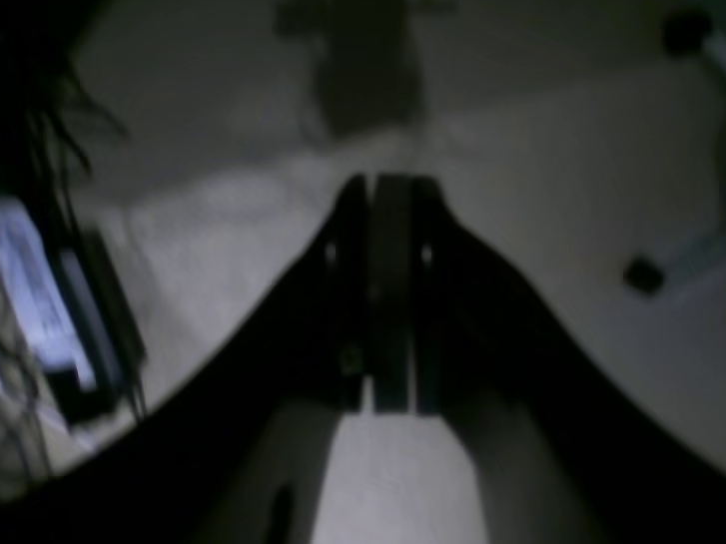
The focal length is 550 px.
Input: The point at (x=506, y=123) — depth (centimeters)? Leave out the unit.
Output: 17.1
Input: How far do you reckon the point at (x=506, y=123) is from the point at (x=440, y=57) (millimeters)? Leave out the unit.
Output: 29
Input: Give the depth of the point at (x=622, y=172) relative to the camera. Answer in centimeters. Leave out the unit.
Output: 18.1
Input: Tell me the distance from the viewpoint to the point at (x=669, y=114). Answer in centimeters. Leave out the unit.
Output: 18.0
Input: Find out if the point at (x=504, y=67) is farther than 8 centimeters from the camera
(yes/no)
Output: Yes
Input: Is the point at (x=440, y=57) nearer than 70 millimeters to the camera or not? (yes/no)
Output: No
